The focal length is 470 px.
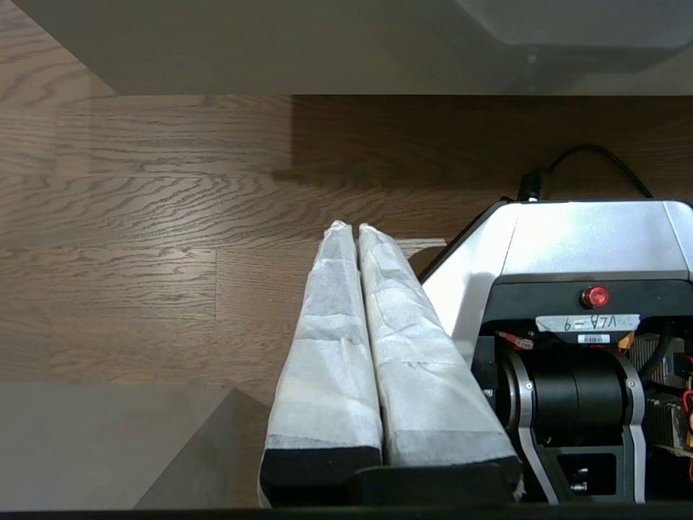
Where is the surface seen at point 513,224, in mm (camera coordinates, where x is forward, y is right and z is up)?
(589, 203, 43)

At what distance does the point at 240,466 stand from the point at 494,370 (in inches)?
17.91

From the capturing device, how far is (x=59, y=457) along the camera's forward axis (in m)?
0.455

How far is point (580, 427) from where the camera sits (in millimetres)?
620

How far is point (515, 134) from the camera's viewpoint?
84.2 centimetres

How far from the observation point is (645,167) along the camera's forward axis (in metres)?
0.850

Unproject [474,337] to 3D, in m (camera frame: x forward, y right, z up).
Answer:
(0.575, 0.153, -0.094)

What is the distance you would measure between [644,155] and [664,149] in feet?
0.121

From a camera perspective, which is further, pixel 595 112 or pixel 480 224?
pixel 595 112

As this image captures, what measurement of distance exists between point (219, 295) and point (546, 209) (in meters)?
0.526

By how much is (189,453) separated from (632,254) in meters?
0.579

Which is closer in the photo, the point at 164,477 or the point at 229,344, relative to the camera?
the point at 164,477

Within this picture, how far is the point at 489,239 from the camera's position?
586 mm

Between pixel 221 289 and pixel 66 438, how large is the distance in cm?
34.9

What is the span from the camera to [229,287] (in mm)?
804

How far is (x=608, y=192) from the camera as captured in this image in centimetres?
84.5

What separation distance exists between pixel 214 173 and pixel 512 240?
1.669 feet

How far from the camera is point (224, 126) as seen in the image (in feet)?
2.686

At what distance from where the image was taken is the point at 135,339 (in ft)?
2.596

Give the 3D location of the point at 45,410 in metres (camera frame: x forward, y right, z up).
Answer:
(0.612, -0.418, -0.210)

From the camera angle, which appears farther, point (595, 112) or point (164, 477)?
point (595, 112)
